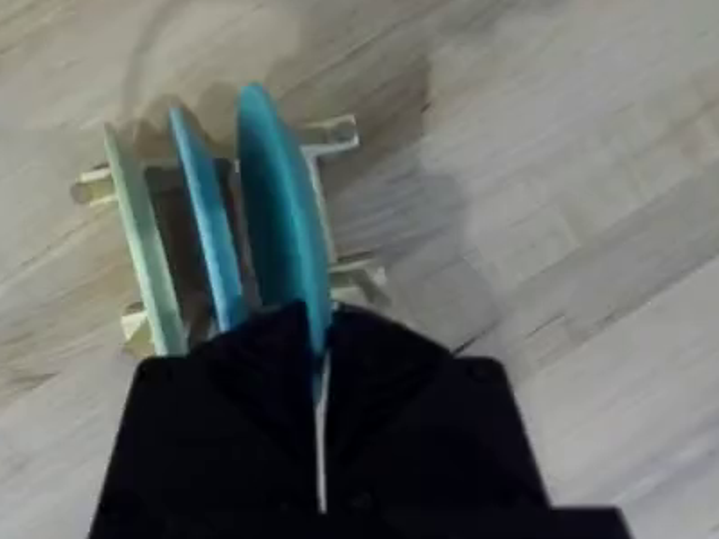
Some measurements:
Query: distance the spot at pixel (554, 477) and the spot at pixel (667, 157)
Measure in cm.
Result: My estimate is 17.7 cm.
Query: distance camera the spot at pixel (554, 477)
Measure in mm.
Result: It's about 362 mm away.
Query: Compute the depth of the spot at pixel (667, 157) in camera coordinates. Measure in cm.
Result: That's 34.3 cm.
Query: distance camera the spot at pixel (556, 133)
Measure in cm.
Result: Close to 33.2 cm.
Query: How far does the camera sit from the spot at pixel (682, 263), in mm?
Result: Around 353 mm.
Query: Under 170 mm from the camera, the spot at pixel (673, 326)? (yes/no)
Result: No.
